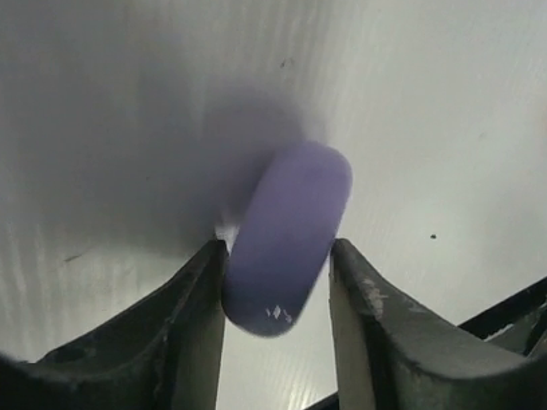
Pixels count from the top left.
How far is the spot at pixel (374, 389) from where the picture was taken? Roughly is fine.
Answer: 0.08 m
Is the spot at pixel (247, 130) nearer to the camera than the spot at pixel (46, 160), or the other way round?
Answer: the spot at pixel (46, 160)
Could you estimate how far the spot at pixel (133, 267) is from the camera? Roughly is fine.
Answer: 0.14 m
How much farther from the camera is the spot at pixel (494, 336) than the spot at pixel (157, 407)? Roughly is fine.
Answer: 0.31 m
